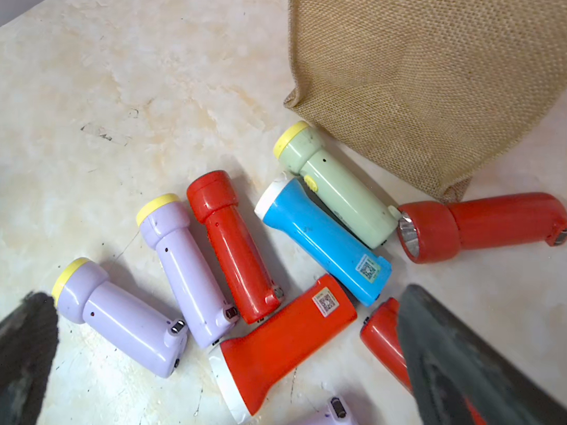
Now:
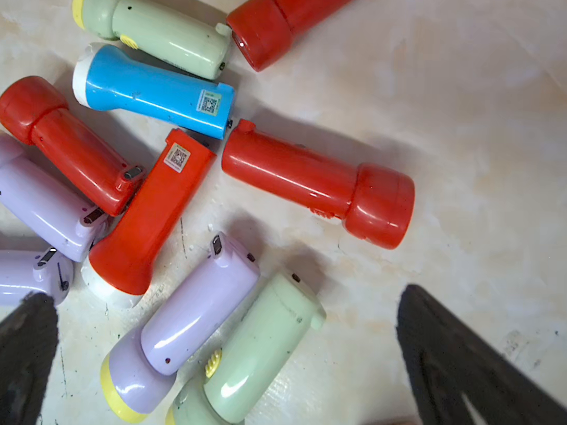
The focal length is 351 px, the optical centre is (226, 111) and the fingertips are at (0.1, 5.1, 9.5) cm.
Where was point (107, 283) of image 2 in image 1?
[235, 385]
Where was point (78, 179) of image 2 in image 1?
[231, 273]
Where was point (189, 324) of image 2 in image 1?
out of view
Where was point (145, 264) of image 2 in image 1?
[264, 386]
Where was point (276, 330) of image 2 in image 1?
out of view
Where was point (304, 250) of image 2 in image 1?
out of view
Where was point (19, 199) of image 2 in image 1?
[178, 263]
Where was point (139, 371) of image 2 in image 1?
out of view
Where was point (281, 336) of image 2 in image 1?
out of view
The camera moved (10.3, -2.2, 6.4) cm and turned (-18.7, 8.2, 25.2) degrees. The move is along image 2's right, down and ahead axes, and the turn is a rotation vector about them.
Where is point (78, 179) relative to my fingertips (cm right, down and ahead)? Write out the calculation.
Same point in image 1: (231, 273)
Lens distortion: small
Without the rotation = (231, 273) rotated by (18.7, -8.2, -25.2) degrees = (223, 146)
Shift in x = 223 - 78 = 145 px
Pixels from centre = 223 - 226 = -3 px
Depth = (focal length * move right - pixels from centre * move ahead) / shift = (351 * 10.3 - (-3) * 6.4) / 145 = (3615.3 - (-19.2)) / 145 = 3634.5 / 145 = 25.1 cm
Right of the camera ≈ -10.6 cm
Down from the camera ≈ 4.5 cm
From the fingertips = (right, down, depth) - fingertips = (-10.6, 4.5, 25.1) - (0.1, 5.1, 9.5) = (-10.7, -0.6, 15.6) cm
Between the fingers? no
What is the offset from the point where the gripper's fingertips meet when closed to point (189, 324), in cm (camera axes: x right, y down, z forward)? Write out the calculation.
Same point in image 1: out of view, so can't triangulate
Depth ≈ 22.9 cm
Right of the camera ≈ -2.5 cm
Down from the camera ≈ 13.0 cm
From the fingertips = (right, down, depth) - fingertips = (-2.5, 13.0, 22.9) - (0.1, 5.1, 9.5) = (-2.6, 7.9, 13.4) cm
Between the fingers? no
